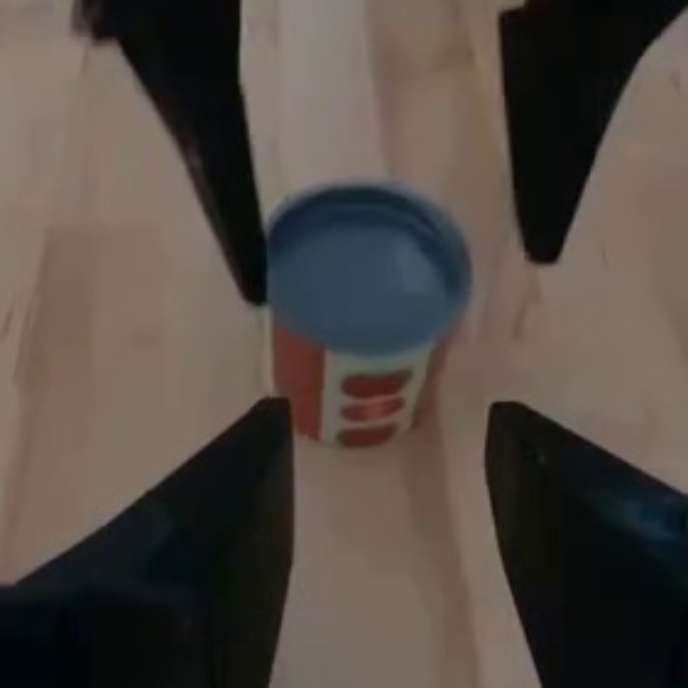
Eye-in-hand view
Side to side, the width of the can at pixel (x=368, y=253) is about 52 mm.
